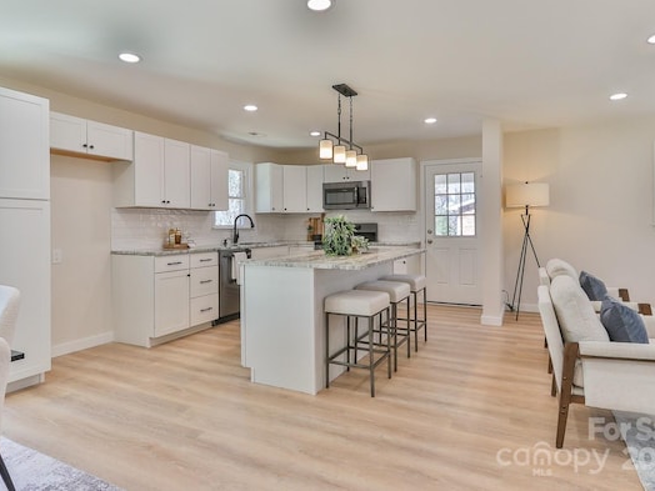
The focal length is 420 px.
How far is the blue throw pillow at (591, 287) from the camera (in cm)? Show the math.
Endpoints: (582, 270), (602, 300)
Real size ≈ 27.3 cm
Size in pixels = sqrt((602 - 582)^2 + (300 - 270)^2) = 36 px
Depth = focal length * real size / size in pixels = 420 * 27.3 / 36 = 318.5 cm
